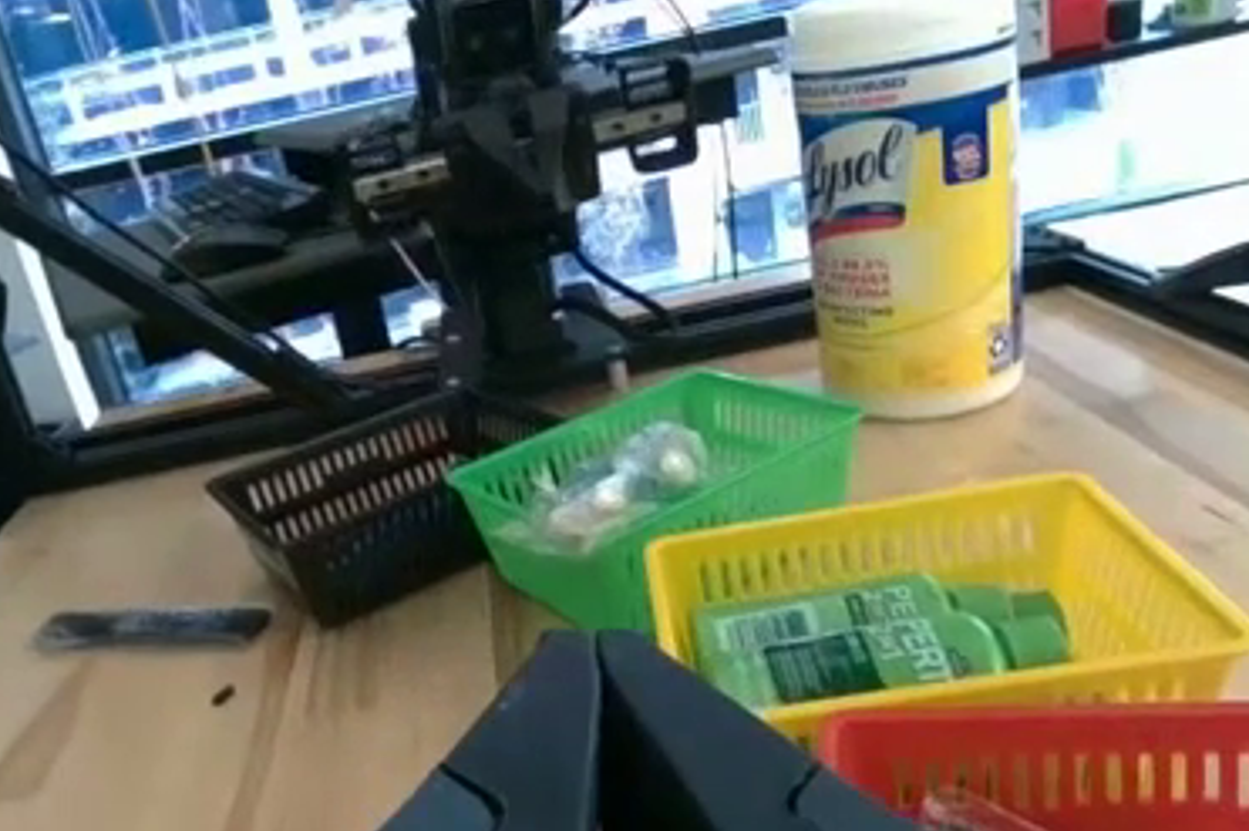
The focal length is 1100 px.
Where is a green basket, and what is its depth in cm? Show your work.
Location: (792, 425)
Opposite edges: (502, 570), (856, 422)
Span in pixels = sqrt((856 - 502)^2 + (570 - 422)^2) = 384 px
True span ≈ 16.3 cm
Depth = focal length * true span / span in pixels = 1100 * 16.3 / 384 = 46.7 cm
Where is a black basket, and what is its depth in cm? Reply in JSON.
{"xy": [388, 513], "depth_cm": 50.6}
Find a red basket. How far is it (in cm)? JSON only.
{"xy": [1233, 799], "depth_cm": 26.0}
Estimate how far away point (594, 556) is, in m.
0.402
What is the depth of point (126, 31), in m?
3.189
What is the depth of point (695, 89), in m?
0.574
